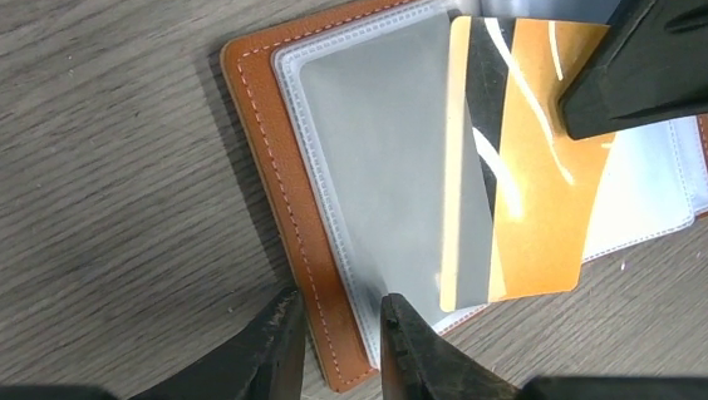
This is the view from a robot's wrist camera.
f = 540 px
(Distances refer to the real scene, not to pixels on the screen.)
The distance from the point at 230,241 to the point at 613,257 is 15.0 cm.
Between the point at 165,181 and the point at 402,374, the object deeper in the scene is the point at 165,181.
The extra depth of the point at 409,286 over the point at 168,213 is 2.6 cm.
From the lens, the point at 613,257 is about 20.9 cm away.
